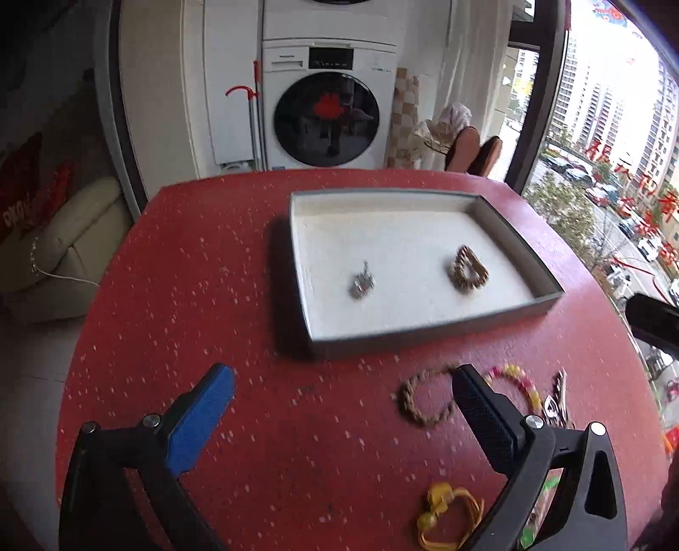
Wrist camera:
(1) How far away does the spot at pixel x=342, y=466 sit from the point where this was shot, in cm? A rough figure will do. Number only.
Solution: 14
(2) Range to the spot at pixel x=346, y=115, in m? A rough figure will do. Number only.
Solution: 0.99
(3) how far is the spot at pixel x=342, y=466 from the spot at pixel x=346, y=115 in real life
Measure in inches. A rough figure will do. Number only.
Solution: 49
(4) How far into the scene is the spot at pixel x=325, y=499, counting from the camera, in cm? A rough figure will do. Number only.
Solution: 12
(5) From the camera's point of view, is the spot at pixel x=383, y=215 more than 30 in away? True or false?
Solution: false
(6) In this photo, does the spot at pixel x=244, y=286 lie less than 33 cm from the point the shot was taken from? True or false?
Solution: true
